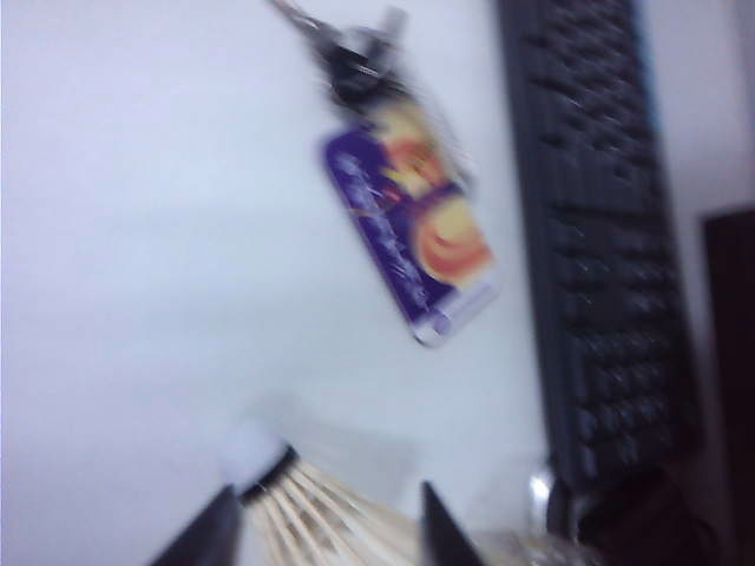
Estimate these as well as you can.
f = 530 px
real length of the purple tag?
107 millimetres

Quick check: how far is the purple tag at x=406, y=242 from the keyboard at x=602, y=237?
127 millimetres

What's the camera's distance to the keyboard?
315 millimetres

